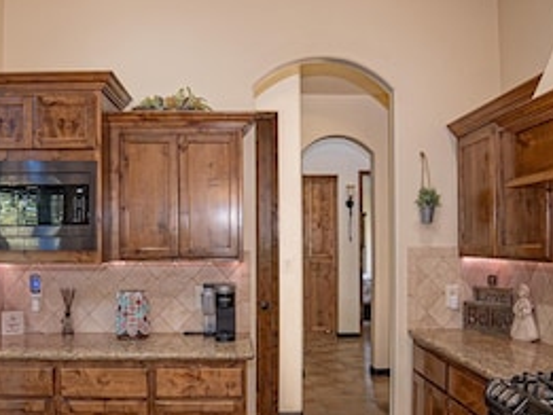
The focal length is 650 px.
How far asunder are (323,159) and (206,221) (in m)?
7.07

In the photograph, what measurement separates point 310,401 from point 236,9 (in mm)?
3821

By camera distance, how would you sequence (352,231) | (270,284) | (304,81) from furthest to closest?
(352,231) > (304,81) > (270,284)

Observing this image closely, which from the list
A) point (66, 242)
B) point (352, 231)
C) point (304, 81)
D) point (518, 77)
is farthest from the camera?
point (352, 231)

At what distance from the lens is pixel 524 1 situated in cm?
436

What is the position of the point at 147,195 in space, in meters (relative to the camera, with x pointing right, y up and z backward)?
(-0.80, 0.07, -3.91)

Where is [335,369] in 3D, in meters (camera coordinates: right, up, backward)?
(0.68, -1.96, -7.98)

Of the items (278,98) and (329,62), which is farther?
(278,98)

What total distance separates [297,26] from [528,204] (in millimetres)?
1910

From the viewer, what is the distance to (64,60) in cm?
428

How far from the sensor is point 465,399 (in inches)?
138

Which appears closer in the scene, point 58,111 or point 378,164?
point 58,111

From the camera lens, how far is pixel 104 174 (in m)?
3.86

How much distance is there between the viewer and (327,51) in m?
4.55

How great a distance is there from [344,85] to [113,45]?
11.4 feet

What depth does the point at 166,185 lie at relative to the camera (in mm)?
3922

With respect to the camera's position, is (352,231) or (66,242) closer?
(66,242)

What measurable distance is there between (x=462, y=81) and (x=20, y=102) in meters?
2.90

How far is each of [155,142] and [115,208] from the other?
1.54 feet

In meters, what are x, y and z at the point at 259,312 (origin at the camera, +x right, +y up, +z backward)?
(-0.17, -0.91, -5.63)

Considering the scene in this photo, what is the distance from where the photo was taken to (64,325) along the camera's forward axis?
405 cm

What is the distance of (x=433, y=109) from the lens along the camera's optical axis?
4.62m

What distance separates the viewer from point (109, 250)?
3.86 metres
